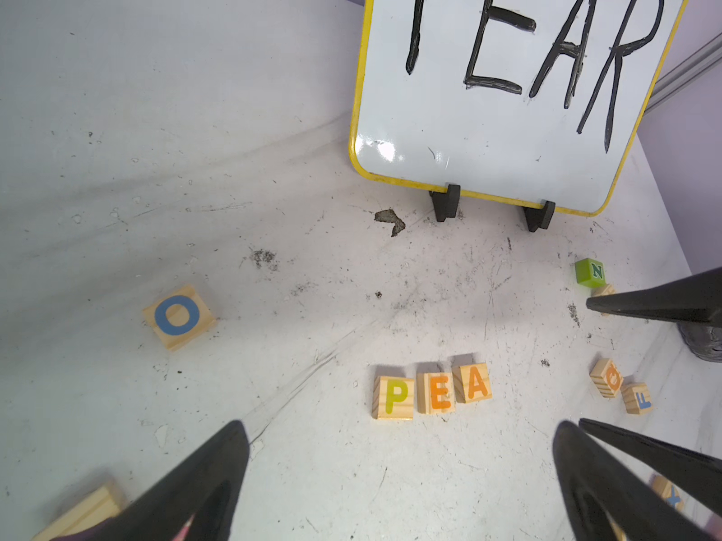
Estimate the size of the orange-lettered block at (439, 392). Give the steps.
True size: about 3.2 cm
Edge pixels: (418, 394), (454, 392)
Size in the image = sqrt((454 - 418)^2 + (394 - 392)^2) = 36 px
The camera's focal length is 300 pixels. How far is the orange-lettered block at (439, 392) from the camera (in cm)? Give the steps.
Depth = focal length * true size / size in the image = 300 * 3.2 / 36 = 26.7 cm
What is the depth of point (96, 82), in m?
0.228
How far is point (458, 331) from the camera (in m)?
0.300
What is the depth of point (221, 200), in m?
0.241
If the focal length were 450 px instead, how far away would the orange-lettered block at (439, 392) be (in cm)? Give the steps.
Depth = focal length * true size / size in the image = 450 * 3.2 / 36 = 40.0 cm
